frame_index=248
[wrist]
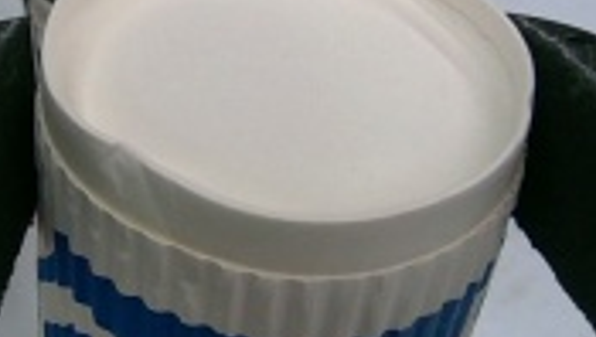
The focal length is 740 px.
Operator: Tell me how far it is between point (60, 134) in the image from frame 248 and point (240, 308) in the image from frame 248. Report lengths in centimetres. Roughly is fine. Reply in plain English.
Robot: It comes to 3 centimetres.
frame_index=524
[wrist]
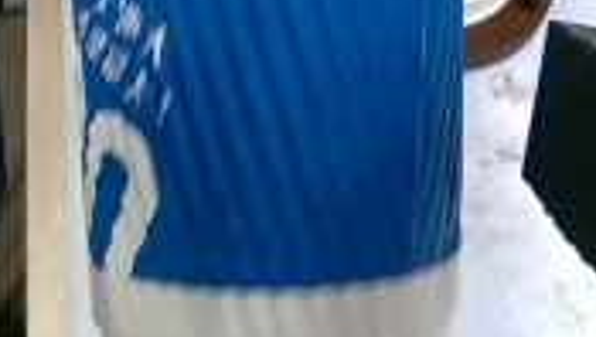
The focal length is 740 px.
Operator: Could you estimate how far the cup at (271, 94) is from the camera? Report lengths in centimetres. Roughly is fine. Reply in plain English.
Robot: I'd say 9 centimetres.
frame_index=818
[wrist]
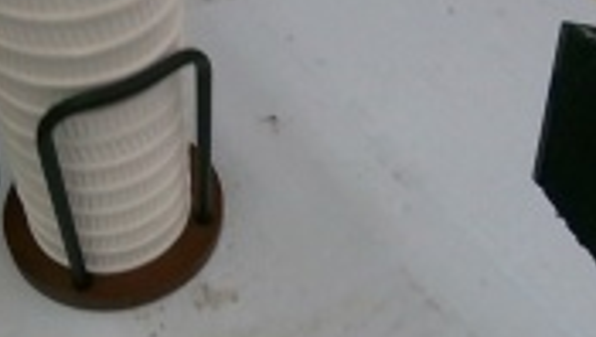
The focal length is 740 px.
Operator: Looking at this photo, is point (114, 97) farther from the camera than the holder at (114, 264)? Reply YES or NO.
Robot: NO
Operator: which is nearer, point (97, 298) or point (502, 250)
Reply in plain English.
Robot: The closer one is point (97, 298).
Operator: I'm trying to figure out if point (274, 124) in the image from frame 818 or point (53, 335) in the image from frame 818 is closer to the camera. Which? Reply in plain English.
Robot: It's point (53, 335) in the image from frame 818.
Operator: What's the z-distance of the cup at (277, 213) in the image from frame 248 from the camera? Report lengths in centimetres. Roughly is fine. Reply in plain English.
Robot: It's roughly 7 centimetres from the lens.
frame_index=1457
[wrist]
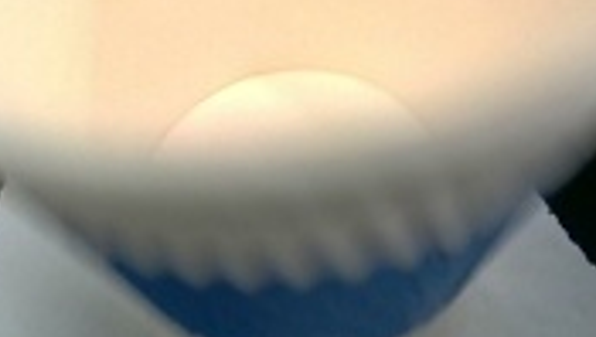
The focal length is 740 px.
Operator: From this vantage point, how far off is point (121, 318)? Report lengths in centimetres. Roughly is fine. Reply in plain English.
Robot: It's about 13 centimetres away.
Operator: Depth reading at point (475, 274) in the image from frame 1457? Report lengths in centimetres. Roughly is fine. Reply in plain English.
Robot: Maybe 13 centimetres.
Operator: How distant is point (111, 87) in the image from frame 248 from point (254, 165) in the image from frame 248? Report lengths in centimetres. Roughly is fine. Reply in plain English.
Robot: Around 2 centimetres, point to point.
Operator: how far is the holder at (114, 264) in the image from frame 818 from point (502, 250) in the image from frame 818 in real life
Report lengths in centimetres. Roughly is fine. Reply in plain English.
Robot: ~19 centimetres
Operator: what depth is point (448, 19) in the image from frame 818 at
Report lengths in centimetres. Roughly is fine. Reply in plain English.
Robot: I'd say 49 centimetres.
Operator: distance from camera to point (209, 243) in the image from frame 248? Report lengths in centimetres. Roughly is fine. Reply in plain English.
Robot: Depth: 7 centimetres.
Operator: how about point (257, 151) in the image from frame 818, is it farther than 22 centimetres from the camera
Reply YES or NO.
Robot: YES
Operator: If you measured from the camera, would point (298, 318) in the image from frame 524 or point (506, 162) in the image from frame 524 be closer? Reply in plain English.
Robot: Point (298, 318) in the image from frame 524 is the nearer one.
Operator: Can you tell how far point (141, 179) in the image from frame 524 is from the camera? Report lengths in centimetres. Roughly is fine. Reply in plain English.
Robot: Close to 10 centimetres.
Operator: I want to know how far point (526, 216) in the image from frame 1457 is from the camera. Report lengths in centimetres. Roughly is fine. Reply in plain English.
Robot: 13 centimetres, roughly.
